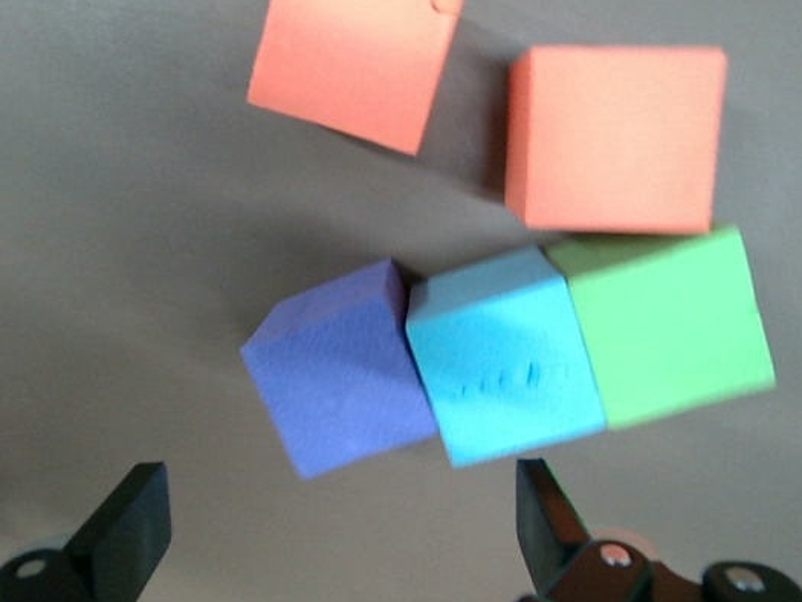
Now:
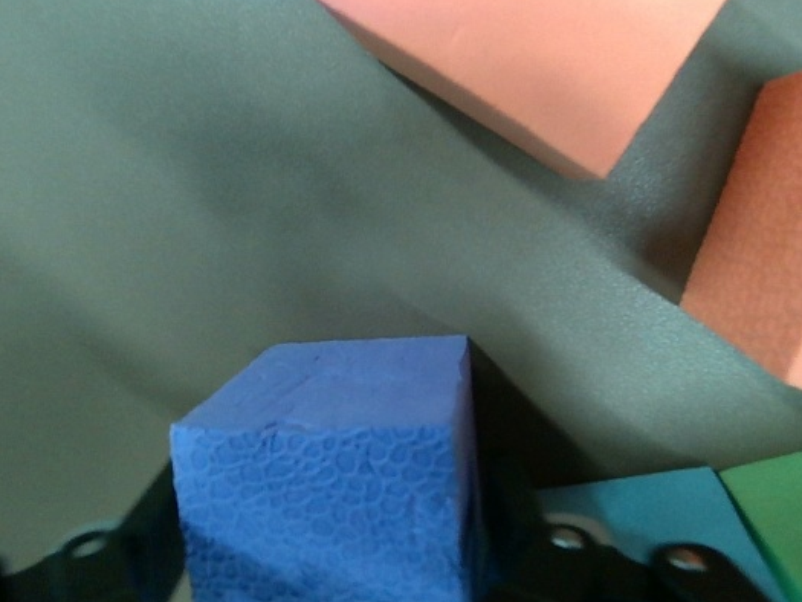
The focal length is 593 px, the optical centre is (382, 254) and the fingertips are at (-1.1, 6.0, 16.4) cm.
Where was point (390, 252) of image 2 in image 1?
[332, 224]
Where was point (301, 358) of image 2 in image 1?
[298, 300]
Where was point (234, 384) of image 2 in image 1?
[266, 322]
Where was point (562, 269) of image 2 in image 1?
[433, 203]
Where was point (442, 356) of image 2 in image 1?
[376, 272]
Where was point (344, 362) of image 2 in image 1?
[323, 294]
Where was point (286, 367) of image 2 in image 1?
[291, 307]
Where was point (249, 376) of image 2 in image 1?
[272, 317]
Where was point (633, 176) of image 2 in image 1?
[455, 137]
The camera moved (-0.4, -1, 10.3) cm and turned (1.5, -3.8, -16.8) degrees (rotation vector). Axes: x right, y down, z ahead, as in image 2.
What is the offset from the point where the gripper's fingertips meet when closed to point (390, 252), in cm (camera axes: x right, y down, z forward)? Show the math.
Same point in image 1: (332, 224)
Lens distortion: small, but the point shifts too little to triangulate reliably
Depth by eye ≈ 16.8 cm
Right of the camera = (x − centre x) × depth ÷ focal length = (390 − 382) × 16.8 ÷ 593 = 0.2 cm
Down from the camera = (y − centre y) × depth ÷ focal length = (252 − 254) × 16.8 ÷ 593 = -0.1 cm
Offset = (right, down, depth) − fingertips = (0.2, -0.1, 16.8) − (-1.1, 6.0, 16.4) = (1.3, -6.1, 0.4) cm
Is that point where the fingertips would close? no
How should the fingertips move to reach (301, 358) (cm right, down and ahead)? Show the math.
Same point in image 1: (298, 300)
Lens distortion: small
With the camera's turn undone = (298, 300) rotated by (-1.5, 3.8, 16.8) degrees = (325, 295)
Disparity in y = 295 − 358 = -63 px
Pixels from centre = 295 − 254 = 41 px
Depth = (focal length × move down − pixels from centre × move ahead) ÷ disparity = (593 × (-1) − 41 × 10.3) ÷ (-63) = (-593 − 422.3) ÷ (-63) = -1015.3 ÷ (-63) = 16.1 cm
Right of the camera = (x − centre x) × depth ÷ focal length = (301 − 382) × 16.1 ÷ 593 = -2.2 cm
Down from the camera = (y − centre y) × depth ÷ focal length = (358 − 254) × 16.1 ÷ 593 = 2.8 cm
Offset = (right, down, depth) − fingertips = (-2.2, 2.8, 16.1) − (-1.1, 6.0, 16.4) = (-1.1, -3.2, -0.3) cm
Is that point where the fingertips would close? no
